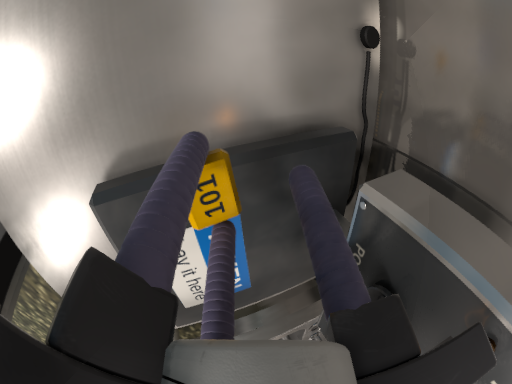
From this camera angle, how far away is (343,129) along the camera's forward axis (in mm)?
244

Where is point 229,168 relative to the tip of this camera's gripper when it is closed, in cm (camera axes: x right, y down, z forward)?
(-0.6, -0.7, -1.1)

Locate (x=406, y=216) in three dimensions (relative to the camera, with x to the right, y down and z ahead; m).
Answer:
(0.094, 0.015, 0.116)

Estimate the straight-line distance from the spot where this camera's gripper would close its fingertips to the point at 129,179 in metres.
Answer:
0.109

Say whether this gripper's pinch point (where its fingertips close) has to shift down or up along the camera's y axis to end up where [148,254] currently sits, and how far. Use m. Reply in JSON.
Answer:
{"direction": "down", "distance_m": 0.022}

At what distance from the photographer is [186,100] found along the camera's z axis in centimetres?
18.5

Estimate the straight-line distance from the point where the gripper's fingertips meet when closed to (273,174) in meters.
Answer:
0.081

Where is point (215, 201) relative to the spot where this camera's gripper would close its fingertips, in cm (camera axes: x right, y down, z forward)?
(-1.5, 1.3, -0.5)

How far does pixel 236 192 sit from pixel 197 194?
0.026m

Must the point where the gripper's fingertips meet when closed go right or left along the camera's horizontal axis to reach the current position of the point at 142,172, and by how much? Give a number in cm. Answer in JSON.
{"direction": "left", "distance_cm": 9.4}

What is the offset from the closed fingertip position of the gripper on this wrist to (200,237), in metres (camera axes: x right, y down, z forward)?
(-0.047, 0.053, 0.079)

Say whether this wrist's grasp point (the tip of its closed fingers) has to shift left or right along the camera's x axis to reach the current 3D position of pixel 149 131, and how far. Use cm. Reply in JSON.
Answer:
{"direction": "left", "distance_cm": 9.0}

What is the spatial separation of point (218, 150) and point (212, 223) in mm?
49

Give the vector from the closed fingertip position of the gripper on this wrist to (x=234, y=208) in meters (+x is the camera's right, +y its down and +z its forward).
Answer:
(-0.004, 0.017, 0.003)

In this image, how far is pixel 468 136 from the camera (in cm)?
17.1

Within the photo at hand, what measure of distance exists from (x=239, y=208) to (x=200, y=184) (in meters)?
0.035

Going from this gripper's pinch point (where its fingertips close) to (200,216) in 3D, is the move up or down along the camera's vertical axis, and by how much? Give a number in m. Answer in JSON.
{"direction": "down", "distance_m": 0.022}

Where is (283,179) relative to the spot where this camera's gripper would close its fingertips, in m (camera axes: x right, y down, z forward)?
(0.038, -0.006, 0.083)

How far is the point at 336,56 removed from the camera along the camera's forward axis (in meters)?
0.215

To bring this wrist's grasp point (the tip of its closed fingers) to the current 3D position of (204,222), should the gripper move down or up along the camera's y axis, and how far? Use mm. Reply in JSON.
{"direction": "down", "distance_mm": 26}
